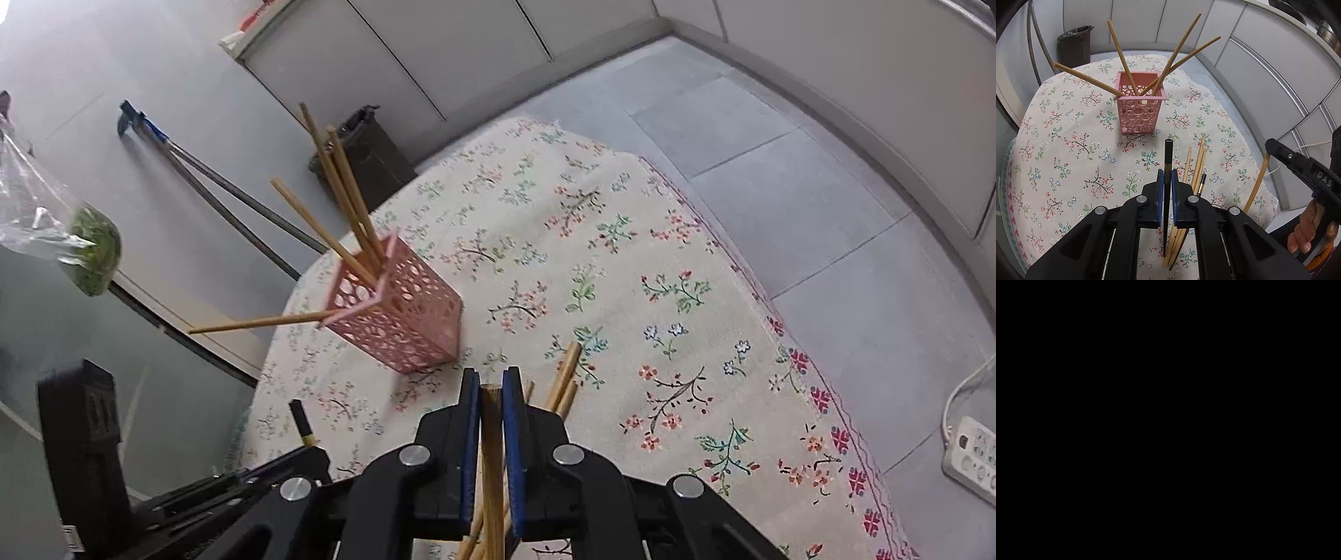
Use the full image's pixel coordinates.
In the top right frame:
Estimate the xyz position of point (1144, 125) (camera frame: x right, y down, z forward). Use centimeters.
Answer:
(-4.6, -2.8, 25.0)

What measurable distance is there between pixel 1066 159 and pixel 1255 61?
0.956 meters

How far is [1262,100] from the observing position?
1.980 feet

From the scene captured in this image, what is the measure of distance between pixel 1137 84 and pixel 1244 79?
2.529 ft

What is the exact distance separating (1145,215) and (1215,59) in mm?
1149

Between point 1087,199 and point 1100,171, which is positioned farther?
point 1100,171

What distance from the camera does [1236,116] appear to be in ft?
2.620

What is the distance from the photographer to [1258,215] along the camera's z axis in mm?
224

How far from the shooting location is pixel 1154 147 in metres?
0.259

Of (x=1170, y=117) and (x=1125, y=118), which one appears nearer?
(x=1125, y=118)

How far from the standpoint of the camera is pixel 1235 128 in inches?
13.00

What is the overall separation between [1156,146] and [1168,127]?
57mm

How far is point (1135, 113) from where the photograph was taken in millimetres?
213

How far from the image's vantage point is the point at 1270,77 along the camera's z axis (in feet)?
1.655

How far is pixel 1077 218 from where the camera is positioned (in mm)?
156

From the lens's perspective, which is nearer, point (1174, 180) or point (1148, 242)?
point (1174, 180)

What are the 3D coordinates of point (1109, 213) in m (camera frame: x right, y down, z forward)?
(-0.036, 0.045, 0.068)
